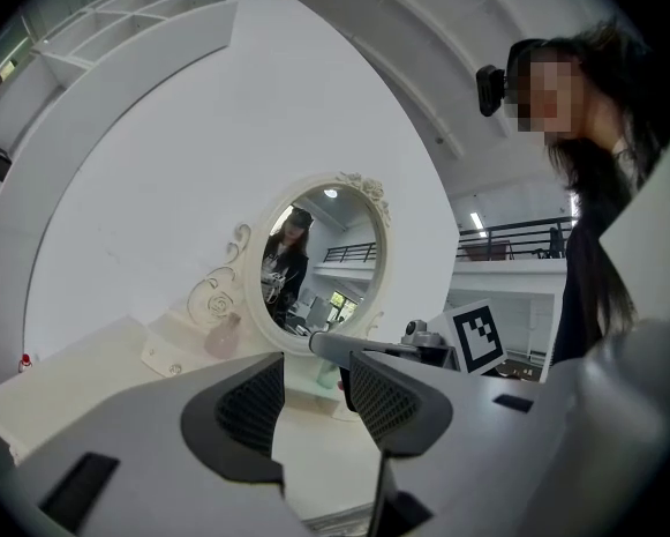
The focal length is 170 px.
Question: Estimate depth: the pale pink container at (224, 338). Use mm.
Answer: About 399 millimetres

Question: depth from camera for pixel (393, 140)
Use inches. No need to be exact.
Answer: About 32 inches

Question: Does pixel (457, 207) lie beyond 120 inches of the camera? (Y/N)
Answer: Y

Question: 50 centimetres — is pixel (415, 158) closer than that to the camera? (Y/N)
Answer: N

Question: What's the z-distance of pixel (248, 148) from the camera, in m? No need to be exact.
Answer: About 0.45 metres

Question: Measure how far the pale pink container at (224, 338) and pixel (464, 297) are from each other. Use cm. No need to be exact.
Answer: About 368 centimetres

